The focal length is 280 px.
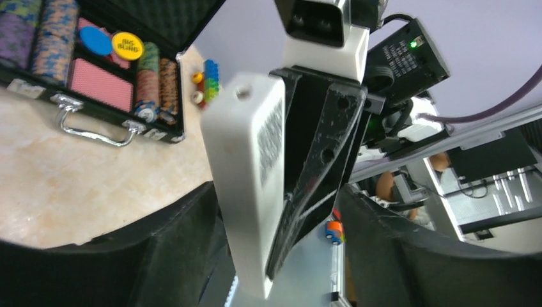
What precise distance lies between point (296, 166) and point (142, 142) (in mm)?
395

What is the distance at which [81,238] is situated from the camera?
0.349 meters

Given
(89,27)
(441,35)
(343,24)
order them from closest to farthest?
1. (343,24)
2. (89,27)
3. (441,35)

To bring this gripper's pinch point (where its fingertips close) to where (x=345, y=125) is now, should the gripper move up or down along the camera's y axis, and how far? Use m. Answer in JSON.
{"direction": "up", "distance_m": 0.037}

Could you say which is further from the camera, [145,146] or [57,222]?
[145,146]

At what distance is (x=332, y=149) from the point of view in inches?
6.65

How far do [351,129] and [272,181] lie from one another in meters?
0.069

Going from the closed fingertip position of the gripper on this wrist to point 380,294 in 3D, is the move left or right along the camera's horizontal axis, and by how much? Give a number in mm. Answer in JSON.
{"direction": "right", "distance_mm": 37}

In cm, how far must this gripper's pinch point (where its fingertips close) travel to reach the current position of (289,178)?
3.2

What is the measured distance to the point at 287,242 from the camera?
169 mm

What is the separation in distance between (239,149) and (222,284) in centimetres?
48.3

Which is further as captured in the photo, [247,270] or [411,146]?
[411,146]

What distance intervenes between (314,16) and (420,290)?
0.461 feet

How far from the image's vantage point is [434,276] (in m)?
0.068

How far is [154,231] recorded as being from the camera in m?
0.084

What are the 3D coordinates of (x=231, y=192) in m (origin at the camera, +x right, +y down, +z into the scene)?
(-0.018, 0.017, 0.117)

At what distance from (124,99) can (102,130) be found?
0.065 meters

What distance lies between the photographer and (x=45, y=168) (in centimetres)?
34.4

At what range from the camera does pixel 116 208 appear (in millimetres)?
402

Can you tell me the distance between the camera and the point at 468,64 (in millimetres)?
699

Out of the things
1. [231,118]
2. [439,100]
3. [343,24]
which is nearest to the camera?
[231,118]

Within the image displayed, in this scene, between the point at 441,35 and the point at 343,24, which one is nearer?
the point at 343,24

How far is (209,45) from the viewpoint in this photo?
2.638 feet

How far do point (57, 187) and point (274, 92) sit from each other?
0.377m

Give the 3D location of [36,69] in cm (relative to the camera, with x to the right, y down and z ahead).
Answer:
(-30.0, -10.5, 34.2)

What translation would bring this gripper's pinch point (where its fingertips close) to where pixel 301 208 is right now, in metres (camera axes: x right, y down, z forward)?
(0.016, 0.015, 0.021)

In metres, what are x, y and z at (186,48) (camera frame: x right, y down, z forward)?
(-0.196, -0.231, 0.604)
